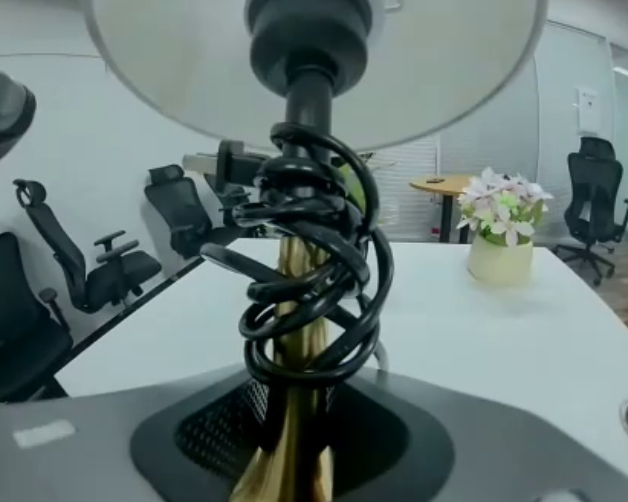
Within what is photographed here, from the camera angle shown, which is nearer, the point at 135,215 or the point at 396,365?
the point at 396,365

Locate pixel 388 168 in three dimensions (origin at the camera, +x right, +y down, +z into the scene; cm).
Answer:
(73.8, -80.8, 215.1)

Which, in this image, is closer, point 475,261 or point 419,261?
point 475,261

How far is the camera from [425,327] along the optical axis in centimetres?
30.1

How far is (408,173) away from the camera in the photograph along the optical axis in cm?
210.5

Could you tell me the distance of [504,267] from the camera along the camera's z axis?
341 millimetres

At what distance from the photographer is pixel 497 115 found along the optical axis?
5.273ft

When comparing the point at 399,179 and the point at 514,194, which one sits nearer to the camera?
the point at 514,194

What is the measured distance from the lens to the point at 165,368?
261 millimetres

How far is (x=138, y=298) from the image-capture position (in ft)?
4.337

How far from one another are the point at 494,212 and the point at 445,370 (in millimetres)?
246

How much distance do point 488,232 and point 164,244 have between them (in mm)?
2221

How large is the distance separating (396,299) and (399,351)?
109mm

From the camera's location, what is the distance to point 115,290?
3.423 feet

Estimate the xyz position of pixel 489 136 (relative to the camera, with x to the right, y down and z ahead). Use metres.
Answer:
(1.614, -1.041, 1.711)

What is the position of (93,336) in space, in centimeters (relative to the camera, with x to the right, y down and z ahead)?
(-164.4, 64.9, 125.9)

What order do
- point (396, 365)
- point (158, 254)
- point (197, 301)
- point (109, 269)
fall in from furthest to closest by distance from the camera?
point (158, 254), point (109, 269), point (197, 301), point (396, 365)

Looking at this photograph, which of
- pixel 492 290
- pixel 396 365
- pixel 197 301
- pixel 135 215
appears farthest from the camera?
pixel 135 215

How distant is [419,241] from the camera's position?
7.713 ft

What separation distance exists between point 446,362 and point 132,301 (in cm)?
169.5

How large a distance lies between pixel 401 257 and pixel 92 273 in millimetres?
1742

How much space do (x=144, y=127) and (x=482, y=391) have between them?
8.042 feet

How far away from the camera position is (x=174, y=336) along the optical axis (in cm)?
31.9
